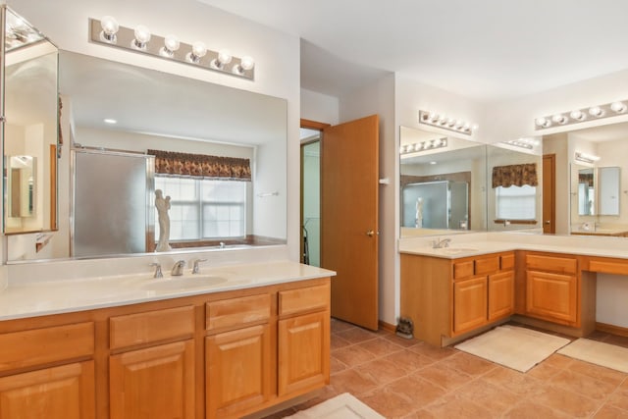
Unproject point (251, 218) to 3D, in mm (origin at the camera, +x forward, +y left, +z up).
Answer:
(2463, 451, -64)

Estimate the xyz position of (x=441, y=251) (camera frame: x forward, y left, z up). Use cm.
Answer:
(322, -120, -40)

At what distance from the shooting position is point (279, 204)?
259 cm

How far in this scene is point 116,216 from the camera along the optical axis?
200cm

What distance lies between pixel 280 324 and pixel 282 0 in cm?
203

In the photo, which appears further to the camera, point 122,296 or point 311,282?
point 311,282

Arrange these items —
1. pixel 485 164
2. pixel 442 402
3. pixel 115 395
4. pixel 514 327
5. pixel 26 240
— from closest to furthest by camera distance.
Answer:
pixel 115 395, pixel 26 240, pixel 442 402, pixel 514 327, pixel 485 164

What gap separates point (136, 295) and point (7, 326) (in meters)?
0.44

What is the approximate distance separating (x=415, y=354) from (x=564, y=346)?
53.9 inches

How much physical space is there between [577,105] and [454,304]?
2.58m

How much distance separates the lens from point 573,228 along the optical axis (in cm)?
355

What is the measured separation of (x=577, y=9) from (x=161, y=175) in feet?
9.77

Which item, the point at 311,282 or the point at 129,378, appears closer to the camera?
the point at 129,378

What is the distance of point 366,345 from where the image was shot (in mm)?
3059

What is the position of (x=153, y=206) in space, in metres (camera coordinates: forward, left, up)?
(2.11, 0.99, 0.02)

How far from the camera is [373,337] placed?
3.27 metres

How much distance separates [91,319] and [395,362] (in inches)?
85.9

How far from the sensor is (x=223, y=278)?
6.57 feet

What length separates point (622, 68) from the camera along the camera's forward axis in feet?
10.7

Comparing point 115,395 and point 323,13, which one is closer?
point 115,395

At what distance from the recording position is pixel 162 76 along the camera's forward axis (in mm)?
2113

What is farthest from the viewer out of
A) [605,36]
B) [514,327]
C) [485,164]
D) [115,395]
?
[485,164]

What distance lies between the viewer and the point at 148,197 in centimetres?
210
